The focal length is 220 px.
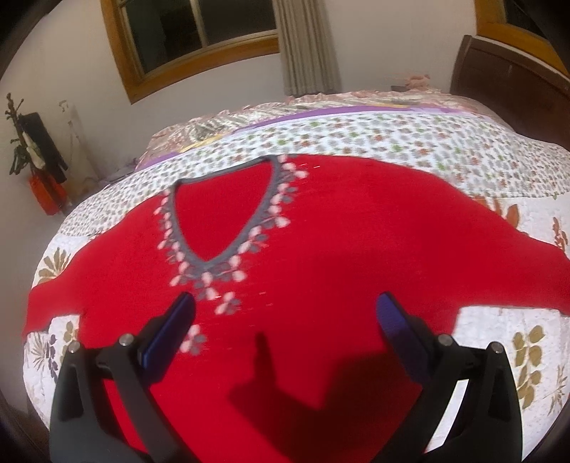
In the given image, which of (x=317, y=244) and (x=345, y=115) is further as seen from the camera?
(x=345, y=115)

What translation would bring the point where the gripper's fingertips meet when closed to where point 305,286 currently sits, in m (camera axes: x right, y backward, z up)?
(0.017, -0.052, -0.009)

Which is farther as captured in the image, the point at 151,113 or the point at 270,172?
the point at 151,113

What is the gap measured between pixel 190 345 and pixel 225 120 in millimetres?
1132

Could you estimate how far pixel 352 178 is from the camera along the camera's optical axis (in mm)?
229

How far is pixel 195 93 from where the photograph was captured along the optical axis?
1385 mm

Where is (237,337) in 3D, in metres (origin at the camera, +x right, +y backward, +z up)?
(-0.043, -0.173, -0.090)

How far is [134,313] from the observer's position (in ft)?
0.665

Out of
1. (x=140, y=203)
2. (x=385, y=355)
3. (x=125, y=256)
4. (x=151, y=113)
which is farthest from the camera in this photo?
(x=151, y=113)

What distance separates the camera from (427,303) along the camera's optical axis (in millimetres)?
144

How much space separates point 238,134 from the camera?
330mm

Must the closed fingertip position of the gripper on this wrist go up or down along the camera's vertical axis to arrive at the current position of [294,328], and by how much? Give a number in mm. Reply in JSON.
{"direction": "down", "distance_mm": 42}

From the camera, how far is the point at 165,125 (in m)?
1.551

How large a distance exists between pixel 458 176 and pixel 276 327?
27.8 centimetres

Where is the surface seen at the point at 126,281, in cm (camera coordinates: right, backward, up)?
(-21.2, -22.9, -6.3)

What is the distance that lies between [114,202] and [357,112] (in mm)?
482

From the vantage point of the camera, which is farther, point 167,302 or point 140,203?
point 140,203

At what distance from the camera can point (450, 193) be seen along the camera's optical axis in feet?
0.628

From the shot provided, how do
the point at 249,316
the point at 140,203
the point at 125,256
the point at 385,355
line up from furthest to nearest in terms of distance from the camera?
the point at 140,203, the point at 125,256, the point at 249,316, the point at 385,355

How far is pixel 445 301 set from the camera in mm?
140

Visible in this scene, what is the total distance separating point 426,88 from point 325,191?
1.713 metres

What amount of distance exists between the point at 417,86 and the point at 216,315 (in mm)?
1903

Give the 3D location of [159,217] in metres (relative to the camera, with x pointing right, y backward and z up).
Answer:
(-0.189, -0.286, 0.025)

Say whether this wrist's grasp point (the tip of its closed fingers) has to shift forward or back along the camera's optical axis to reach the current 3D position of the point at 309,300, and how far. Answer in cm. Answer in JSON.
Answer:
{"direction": "forward", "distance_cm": 4.4}

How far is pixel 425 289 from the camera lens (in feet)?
0.493

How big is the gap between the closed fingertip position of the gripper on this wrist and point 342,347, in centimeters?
7.3

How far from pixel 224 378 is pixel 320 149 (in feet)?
0.914
